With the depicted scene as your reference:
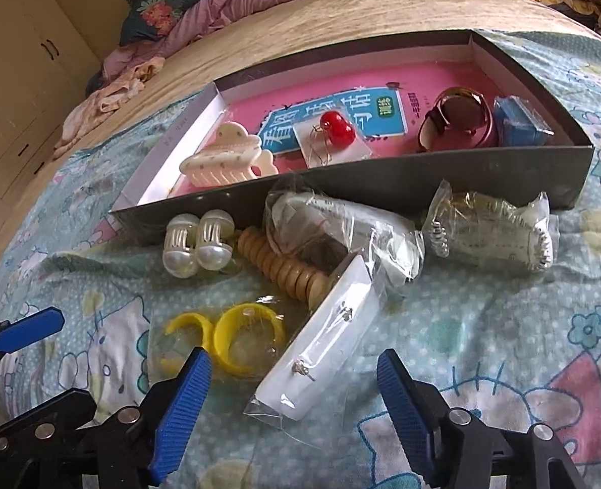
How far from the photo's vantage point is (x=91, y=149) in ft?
1.728

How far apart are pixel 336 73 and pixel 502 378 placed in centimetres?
31.5

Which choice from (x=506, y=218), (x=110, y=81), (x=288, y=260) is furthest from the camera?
(x=110, y=81)

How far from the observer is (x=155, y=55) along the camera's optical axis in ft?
3.771

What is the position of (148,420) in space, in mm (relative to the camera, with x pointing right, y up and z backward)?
(-42, -47, -68)

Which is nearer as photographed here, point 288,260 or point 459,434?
point 459,434

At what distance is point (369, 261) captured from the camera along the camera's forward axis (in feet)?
0.408

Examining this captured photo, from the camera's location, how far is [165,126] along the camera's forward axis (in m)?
0.387

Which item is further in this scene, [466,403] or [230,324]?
[230,324]

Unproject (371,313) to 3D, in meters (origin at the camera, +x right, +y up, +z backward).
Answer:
(0.030, -0.028, -0.125)

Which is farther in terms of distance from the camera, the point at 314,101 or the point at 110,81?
the point at 110,81

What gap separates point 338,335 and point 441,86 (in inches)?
9.32

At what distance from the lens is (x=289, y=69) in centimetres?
30.8

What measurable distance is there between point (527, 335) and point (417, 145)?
132 millimetres

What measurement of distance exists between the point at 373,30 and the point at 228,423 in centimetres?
53.4

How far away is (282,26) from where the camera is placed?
62.4 cm

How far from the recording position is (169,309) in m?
0.172

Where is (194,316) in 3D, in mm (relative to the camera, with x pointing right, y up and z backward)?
(-57, -38, -156)

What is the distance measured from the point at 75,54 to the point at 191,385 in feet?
10.184

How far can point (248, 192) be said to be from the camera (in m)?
0.154

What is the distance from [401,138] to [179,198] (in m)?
0.146

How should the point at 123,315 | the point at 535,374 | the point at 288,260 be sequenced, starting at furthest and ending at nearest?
the point at 123,315, the point at 288,260, the point at 535,374

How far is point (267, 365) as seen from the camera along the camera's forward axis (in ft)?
0.433
